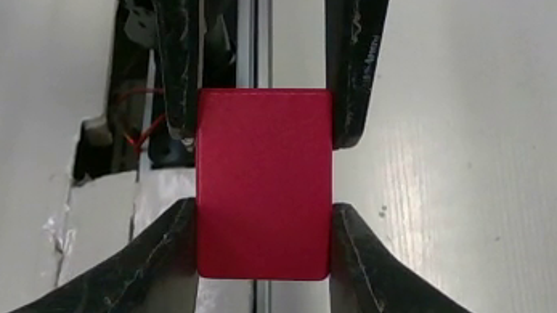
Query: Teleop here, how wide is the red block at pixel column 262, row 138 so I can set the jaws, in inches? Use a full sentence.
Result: In reality, the red block at pixel column 262, row 138 is 1.1in wide.
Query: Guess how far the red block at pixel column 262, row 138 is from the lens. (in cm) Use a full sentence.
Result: From the viewpoint of this photo, the red block at pixel column 262, row 138 is 13.7cm away.
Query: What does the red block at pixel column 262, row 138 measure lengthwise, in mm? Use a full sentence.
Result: The actual length of the red block at pixel column 262, row 138 is close to 41mm.
